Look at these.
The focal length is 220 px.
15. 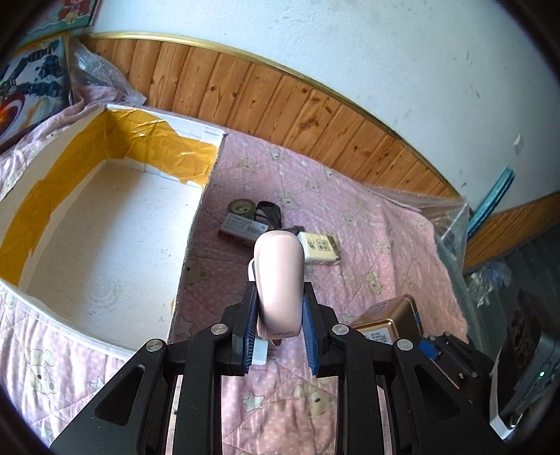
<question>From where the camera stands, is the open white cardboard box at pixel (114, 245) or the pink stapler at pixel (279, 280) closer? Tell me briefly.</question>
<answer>Should be the pink stapler.</answer>
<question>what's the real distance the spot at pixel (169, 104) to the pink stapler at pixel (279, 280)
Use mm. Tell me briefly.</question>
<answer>Around 645 mm.</answer>
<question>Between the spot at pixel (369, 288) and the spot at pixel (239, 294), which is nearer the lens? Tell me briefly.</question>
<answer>The spot at pixel (239, 294), I think.</answer>
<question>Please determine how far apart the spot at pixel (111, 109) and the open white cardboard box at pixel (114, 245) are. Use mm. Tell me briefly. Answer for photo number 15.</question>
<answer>Estimated: 216 mm.</answer>
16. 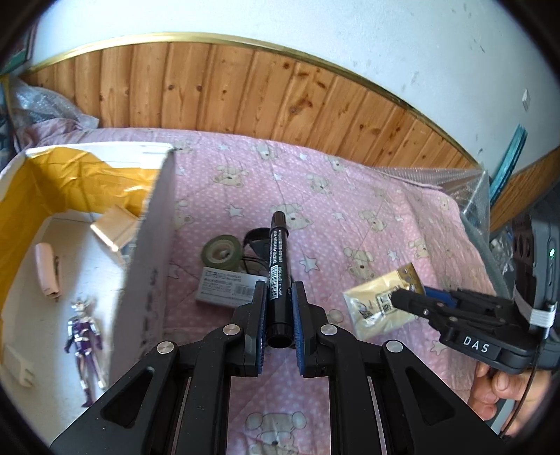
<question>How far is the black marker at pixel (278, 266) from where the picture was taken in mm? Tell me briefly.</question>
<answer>About 137 mm.</answer>
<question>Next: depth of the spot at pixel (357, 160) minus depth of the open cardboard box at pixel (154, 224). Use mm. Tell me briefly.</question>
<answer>By about 430 mm.</answer>
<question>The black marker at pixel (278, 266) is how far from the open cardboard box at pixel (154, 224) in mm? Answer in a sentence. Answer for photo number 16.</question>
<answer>That's roughly 91 mm.</answer>
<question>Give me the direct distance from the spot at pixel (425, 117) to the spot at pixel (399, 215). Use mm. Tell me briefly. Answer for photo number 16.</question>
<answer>Looks like 328 mm.</answer>
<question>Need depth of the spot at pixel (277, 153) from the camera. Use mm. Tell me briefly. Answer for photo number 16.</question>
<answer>Close to 455 mm.</answer>
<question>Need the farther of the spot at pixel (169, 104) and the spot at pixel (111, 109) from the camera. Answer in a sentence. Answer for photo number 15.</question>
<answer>The spot at pixel (169, 104), it's more distant.</answer>
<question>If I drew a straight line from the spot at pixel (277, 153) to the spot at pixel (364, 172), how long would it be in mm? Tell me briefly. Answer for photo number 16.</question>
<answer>Looks like 242 mm.</answer>
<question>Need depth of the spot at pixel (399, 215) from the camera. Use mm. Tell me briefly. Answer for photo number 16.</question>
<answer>Close to 449 mm.</answer>
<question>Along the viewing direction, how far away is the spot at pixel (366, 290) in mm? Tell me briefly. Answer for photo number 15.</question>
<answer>Maybe 396 mm.</answer>
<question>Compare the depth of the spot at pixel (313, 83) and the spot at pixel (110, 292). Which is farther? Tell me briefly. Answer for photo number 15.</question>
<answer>The spot at pixel (313, 83), I'd say.</answer>
